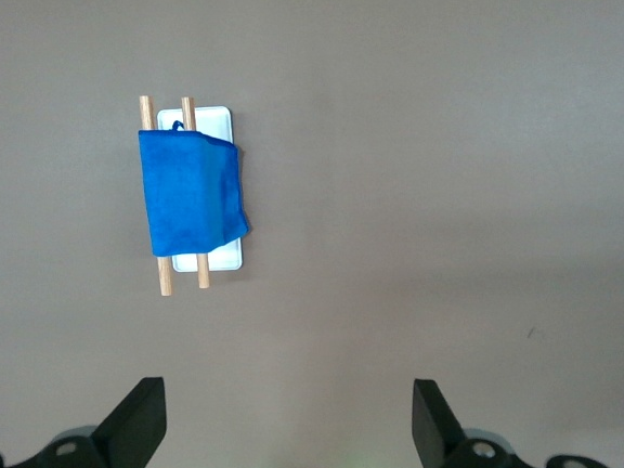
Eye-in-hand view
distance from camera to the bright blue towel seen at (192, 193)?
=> The z-distance from the camera to the bright blue towel seen at (192, 193) is 20.4 in.
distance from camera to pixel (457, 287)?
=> The z-distance from the camera to pixel (457, 287) is 25.4 in.
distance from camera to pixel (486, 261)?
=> The z-distance from the camera to pixel (486, 261) is 25.1 in.
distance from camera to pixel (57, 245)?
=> The z-distance from the camera to pixel (57, 245) is 25.7 in.
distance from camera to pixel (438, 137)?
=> The z-distance from the camera to pixel (438, 137) is 24.3 in.
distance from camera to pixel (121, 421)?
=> The z-distance from the camera to pixel (121, 421) is 4.7 in.
